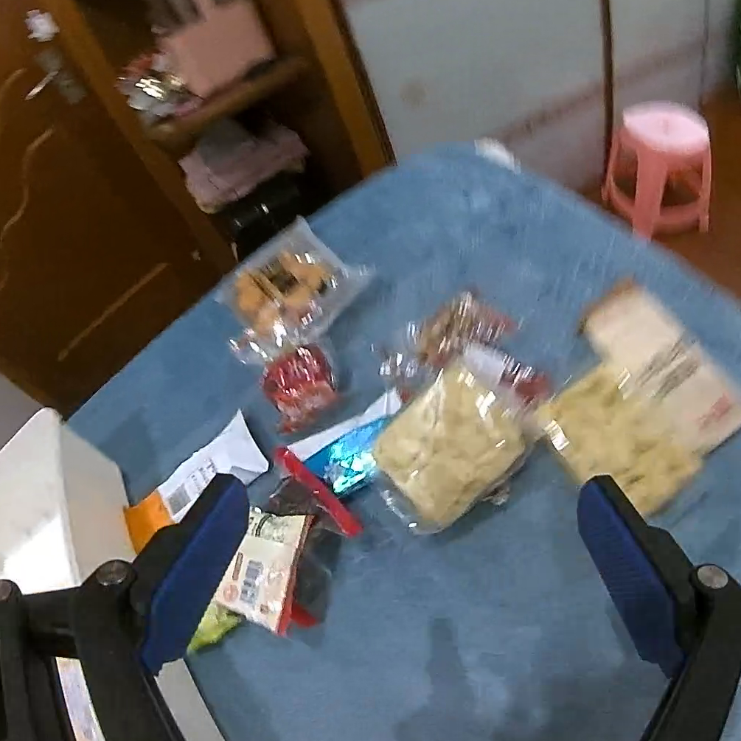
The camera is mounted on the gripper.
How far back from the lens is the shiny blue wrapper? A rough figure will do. around 10 inches
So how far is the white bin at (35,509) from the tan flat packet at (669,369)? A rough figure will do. around 21 inches
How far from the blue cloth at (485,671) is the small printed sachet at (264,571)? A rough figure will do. around 5 inches
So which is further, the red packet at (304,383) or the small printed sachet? the red packet
